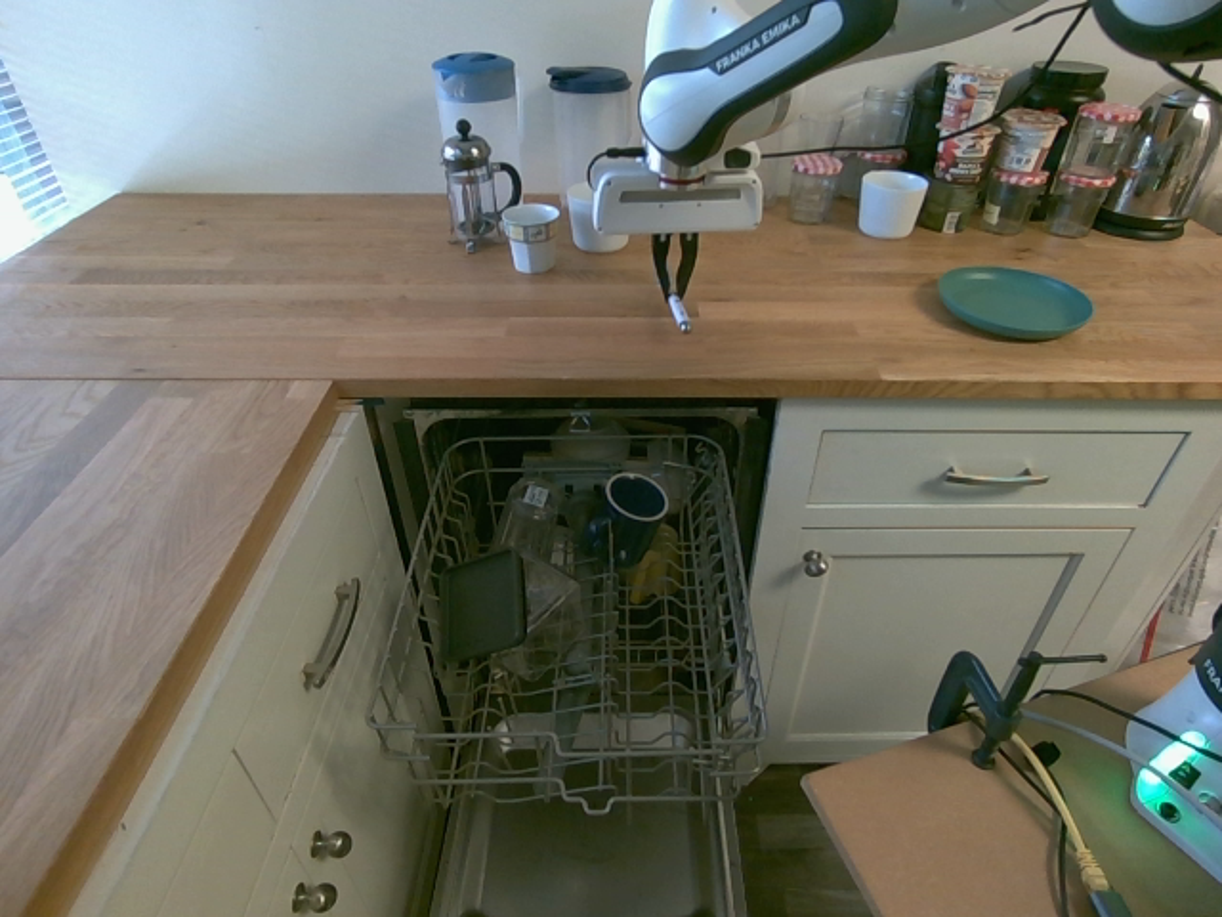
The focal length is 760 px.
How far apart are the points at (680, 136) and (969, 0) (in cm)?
24.4
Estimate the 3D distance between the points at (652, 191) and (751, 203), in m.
0.118
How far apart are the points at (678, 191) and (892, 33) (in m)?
0.338
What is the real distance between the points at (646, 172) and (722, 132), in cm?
19.2
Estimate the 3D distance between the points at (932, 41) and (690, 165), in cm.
22.3
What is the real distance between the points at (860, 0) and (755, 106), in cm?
11.2
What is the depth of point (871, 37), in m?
0.564
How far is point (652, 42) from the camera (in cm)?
76.7
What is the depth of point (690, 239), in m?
0.920
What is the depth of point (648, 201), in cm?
87.9
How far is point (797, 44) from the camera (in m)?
0.591
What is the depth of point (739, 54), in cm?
62.2
